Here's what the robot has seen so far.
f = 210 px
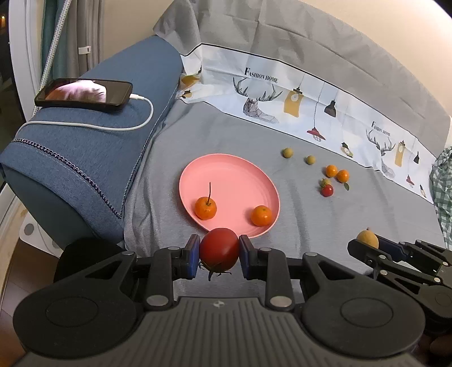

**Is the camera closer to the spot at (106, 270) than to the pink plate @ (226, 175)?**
yes

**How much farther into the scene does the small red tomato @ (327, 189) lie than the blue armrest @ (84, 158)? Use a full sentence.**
The camera's distance to the small red tomato @ (327, 189) is greater than its distance to the blue armrest @ (84, 158) by 0.273m.

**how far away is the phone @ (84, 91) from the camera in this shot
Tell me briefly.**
The camera is separated from the phone @ (84, 91) by 0.251m.

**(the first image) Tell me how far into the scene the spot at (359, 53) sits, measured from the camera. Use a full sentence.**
The image puts the spot at (359, 53) at a depth of 0.569m.

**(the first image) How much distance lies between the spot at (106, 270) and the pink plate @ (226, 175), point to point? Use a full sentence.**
The 3D distance between the spot at (106, 270) and the pink plate @ (226, 175) comes to 0.375m.

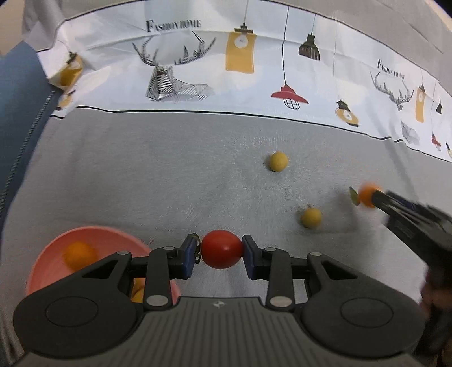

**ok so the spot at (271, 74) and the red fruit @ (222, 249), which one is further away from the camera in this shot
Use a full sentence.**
Depth comparison of the spot at (271, 74) and the red fruit @ (222, 249): the farther is the spot at (271, 74).

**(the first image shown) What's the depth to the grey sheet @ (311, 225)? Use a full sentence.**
In camera coordinates, the grey sheet @ (311, 225) has a depth of 0.423m.

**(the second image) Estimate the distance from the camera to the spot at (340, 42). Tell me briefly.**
The depth at the spot at (340, 42) is 0.363m.

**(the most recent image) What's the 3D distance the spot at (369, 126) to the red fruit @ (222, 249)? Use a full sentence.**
The real-world distance between the spot at (369, 126) and the red fruit @ (222, 249) is approximately 0.452m.

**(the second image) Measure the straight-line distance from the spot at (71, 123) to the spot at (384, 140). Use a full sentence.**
The actual distance between the spot at (71, 123) and the spot at (384, 140) is close to 0.635m.

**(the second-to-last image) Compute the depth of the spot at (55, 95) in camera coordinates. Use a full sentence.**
Judging by eye, the spot at (55, 95) is 0.225m from the camera.

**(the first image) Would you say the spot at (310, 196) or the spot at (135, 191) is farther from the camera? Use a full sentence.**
In terms of distance to the camera, between the spot at (310, 196) and the spot at (135, 191) the larger belongs to the spot at (310, 196).

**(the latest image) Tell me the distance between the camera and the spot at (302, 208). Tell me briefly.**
The spot at (302, 208) lies at roughly 0.270m from the camera.

